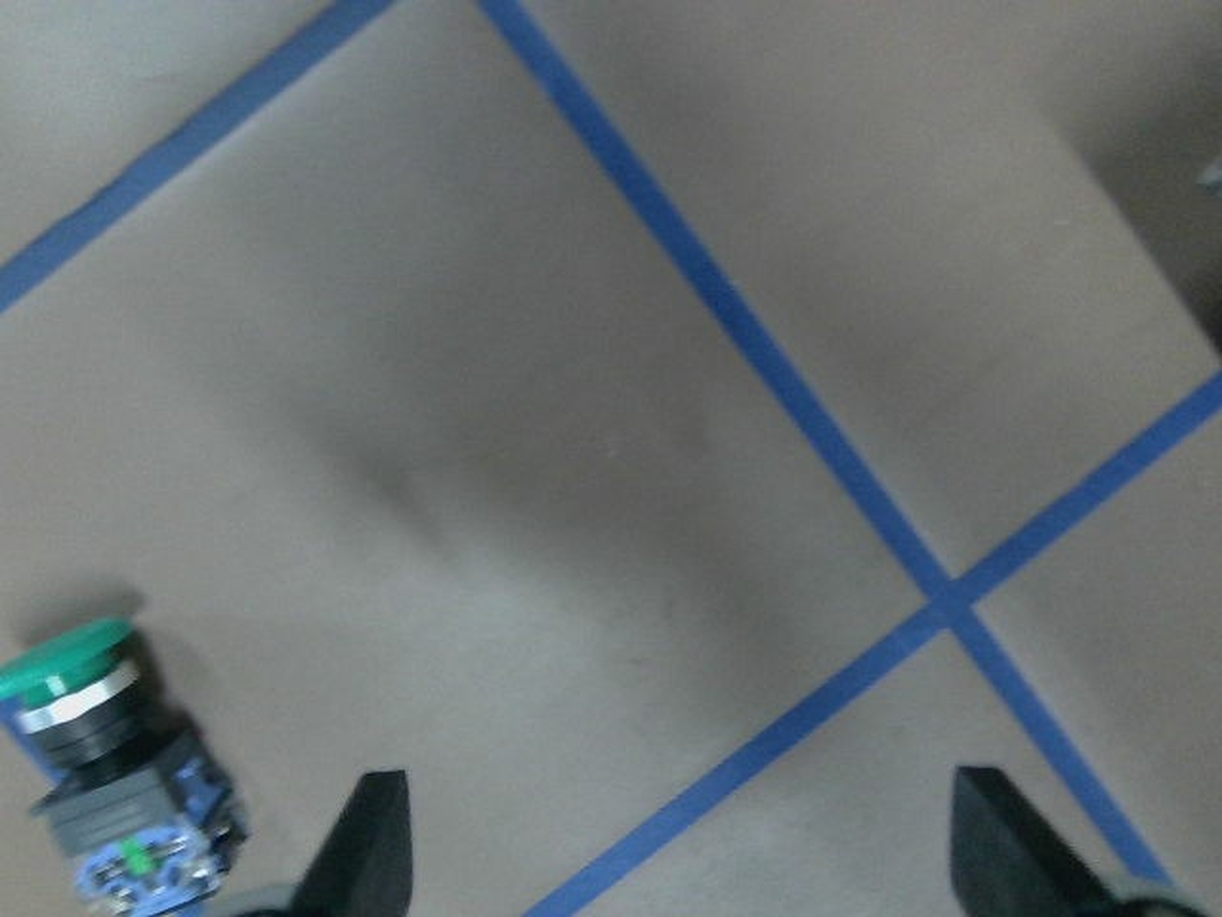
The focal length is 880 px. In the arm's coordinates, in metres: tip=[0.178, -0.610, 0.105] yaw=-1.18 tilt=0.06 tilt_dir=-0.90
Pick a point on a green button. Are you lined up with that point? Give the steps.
Green button: pixel (65, 663)
Spot straight below the gripper: (638, 625)
Offset right in the image ≈ -0.149 m
Offset up in the image ≈ 0.002 m
Image right, in the arm's axes = (cos(yaw), sin(yaw)) = (cos(-1.18), sin(-1.18)) = (0.381, -0.925)
Image up, in the arm's axes = (-sin(yaw), cos(yaw)) = (0.925, 0.381)
Move = offset right · image right + offset up · image up = -0.149 · (0.381, -0.925) + 0.002 · (0.925, 0.381) = (-0.055, 0.139) m
New position = tip + move = (0.178, -0.610) + (-0.055, 0.139) = (0.123, -0.471) m
Distance to move = √((-0.055)² + 0.139²) = 0.149 m
Lined up (within 0.02 m)? 0.149 ≥ 0.02, so no
